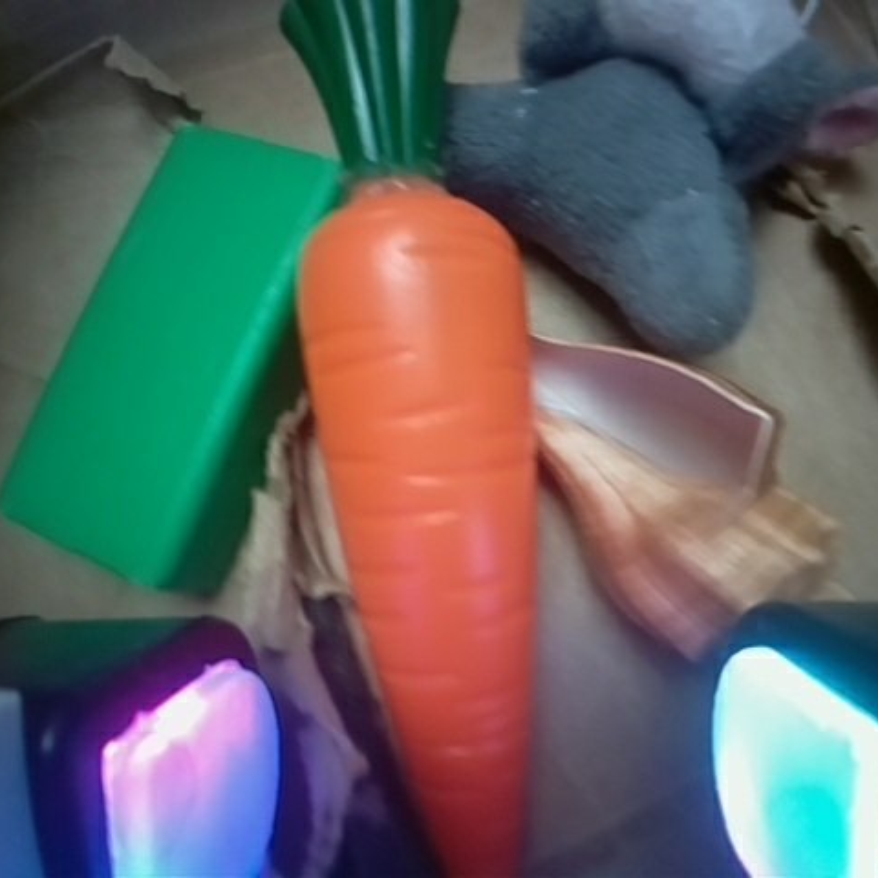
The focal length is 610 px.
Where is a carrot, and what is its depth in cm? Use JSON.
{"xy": [412, 319], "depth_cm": 6.5}
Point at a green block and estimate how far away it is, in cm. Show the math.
Location: (136, 471)
Edge pixels: (99, 564), (281, 146)
Span in the image = √((281 − 99)² + (564 − 146)²) = 456 px
True span ≈ 6.0 cm
Depth = focal length × true span ÷ span in the image = 610 × 6.0 ÷ 456 = 8.0 cm
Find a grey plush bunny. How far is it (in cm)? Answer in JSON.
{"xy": [648, 108], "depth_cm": 8.0}
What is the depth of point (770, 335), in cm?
10.7
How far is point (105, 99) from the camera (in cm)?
10.5
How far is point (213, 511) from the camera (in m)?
0.08
